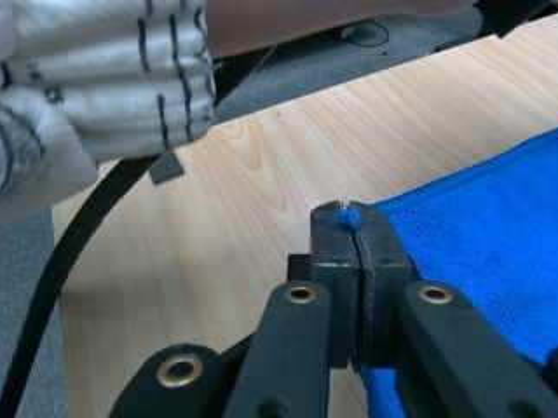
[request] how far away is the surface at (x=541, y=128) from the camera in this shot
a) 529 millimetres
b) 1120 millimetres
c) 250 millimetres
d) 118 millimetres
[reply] c
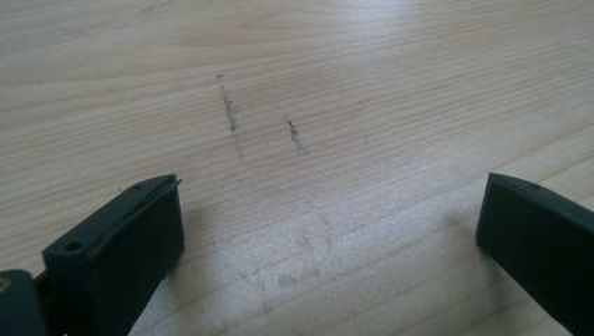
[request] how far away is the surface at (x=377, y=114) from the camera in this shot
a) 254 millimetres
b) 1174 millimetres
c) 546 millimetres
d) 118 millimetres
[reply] d
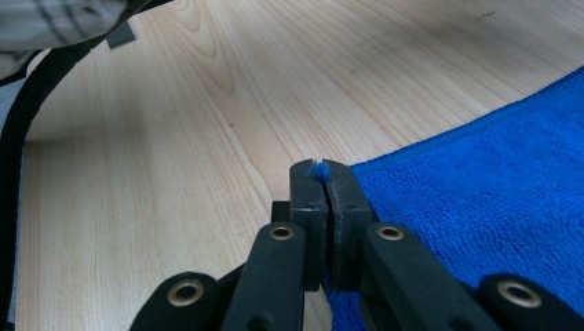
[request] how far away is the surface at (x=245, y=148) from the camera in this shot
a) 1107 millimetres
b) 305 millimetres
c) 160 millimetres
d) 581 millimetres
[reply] c
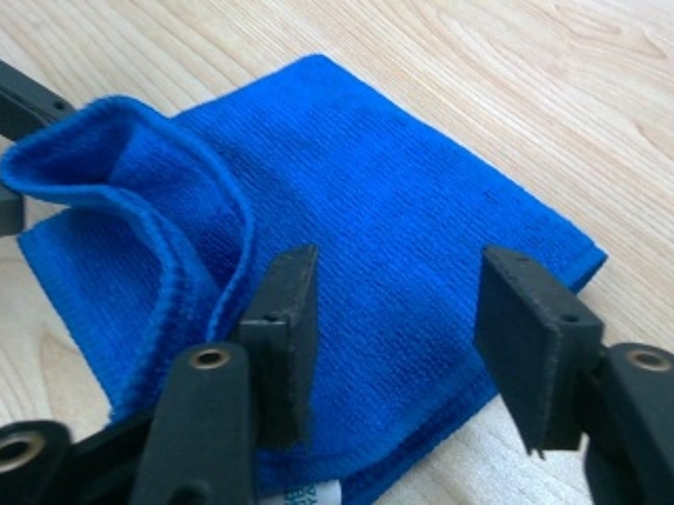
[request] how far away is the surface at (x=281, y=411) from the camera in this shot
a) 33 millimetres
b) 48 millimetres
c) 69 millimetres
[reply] c
